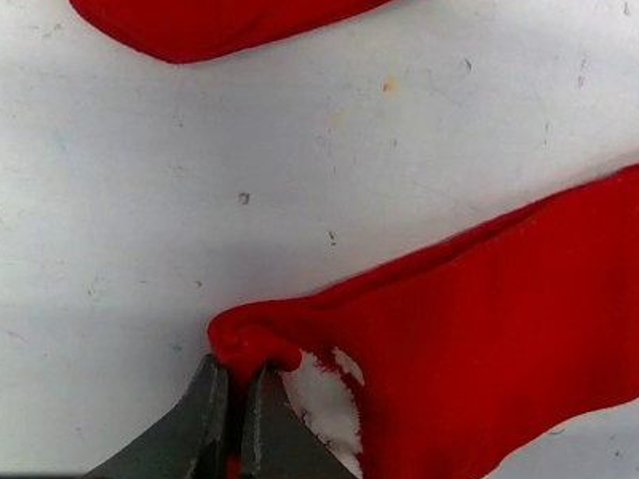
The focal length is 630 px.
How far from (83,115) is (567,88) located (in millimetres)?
125

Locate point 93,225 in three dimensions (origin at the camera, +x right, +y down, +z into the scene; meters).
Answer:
(-0.050, -0.003, 0.135)

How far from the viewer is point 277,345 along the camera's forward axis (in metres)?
0.15

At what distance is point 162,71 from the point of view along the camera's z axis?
0.434 ft

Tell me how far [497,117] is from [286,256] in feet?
0.22

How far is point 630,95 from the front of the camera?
0.606ft

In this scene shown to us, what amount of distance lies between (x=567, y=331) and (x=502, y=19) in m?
0.09

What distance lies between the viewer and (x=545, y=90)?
6.81 inches

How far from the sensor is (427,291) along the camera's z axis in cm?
16.6

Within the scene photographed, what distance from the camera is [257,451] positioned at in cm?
8.6

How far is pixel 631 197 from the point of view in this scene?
0.616 ft

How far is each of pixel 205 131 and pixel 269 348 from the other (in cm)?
5.2

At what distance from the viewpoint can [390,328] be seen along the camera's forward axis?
0.536 feet

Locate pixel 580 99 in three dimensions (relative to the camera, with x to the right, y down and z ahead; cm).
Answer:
(7.0, -3.7, 17.8)

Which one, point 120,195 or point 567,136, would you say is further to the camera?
point 567,136

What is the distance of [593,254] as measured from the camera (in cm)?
18.9

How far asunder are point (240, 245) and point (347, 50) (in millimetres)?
51

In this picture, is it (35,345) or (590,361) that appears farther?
(590,361)

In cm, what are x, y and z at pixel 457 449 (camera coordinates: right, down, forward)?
(4.0, 6.2, 18.2)

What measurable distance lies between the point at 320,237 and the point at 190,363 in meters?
0.04

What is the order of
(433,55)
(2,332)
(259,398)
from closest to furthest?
(259,398) → (2,332) → (433,55)

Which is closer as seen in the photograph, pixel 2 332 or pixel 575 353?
pixel 2 332

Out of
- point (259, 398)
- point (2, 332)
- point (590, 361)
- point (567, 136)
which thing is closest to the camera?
point (259, 398)
